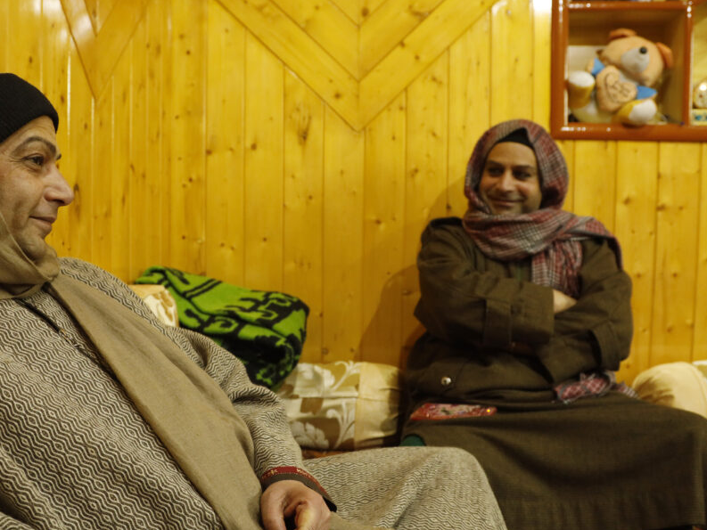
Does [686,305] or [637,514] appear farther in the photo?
[686,305]

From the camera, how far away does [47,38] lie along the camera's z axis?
176 cm

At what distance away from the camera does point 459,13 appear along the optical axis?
9.26ft

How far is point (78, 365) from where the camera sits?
103 cm

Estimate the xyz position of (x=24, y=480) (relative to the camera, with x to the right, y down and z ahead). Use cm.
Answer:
(-41, 27, 85)

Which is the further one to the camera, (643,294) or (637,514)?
(643,294)

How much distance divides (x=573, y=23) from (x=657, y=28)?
35cm

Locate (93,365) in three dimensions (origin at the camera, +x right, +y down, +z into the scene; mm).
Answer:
(-399, 154, 1051)

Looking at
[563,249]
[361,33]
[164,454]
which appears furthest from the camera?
[361,33]

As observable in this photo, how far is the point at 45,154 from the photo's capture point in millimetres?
1123

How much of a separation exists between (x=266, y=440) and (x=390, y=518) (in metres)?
0.24

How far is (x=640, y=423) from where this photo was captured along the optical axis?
2.00 metres

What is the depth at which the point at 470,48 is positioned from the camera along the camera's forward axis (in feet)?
9.29

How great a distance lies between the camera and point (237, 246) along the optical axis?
2848 millimetres

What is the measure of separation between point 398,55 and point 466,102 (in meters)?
0.33

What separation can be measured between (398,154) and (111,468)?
2114 mm

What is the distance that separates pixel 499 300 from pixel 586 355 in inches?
12.5

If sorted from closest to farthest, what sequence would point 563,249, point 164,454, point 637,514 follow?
point 164,454, point 637,514, point 563,249

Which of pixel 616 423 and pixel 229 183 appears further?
pixel 229 183

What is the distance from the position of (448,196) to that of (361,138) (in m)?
0.42

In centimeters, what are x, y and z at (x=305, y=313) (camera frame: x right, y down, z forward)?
(-17, 17, 252)

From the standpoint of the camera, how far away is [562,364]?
84.6 inches

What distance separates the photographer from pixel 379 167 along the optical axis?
2848 millimetres
